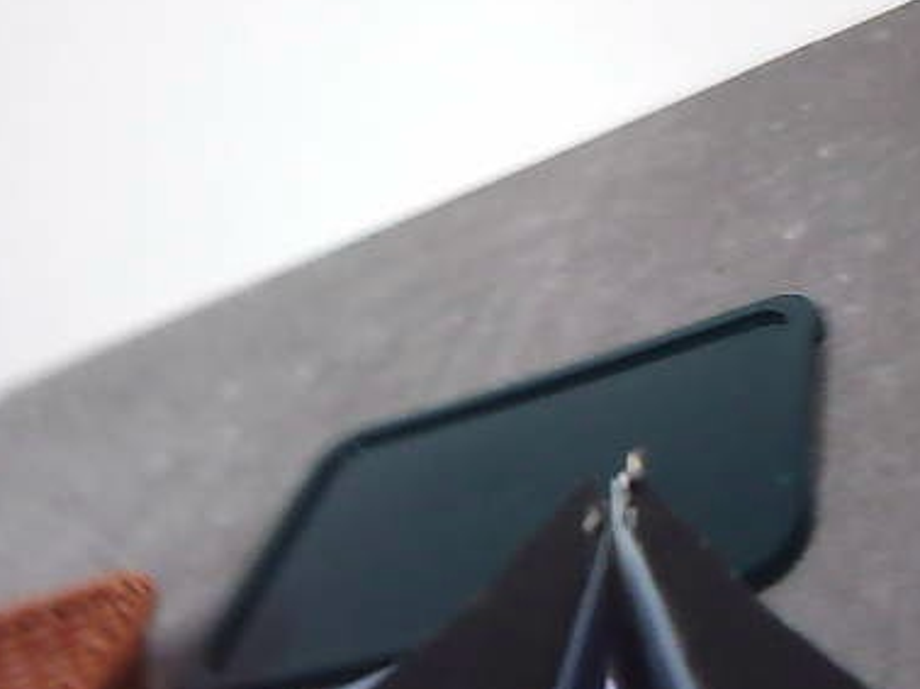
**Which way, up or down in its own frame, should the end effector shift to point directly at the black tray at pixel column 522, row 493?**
Down

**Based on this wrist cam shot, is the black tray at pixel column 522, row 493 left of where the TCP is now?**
Yes

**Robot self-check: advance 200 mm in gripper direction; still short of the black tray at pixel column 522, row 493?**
Yes

